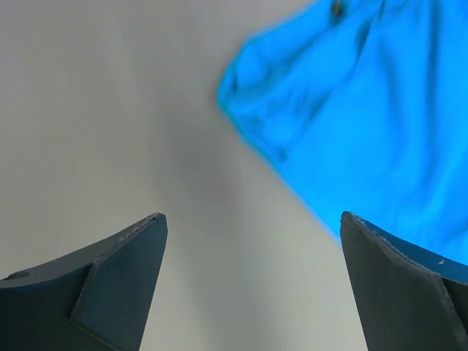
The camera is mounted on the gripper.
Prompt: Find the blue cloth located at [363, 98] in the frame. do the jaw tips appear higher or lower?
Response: lower

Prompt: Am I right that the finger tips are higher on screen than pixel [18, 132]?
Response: no

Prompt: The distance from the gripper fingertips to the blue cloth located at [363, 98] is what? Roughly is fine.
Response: 16 centimeters

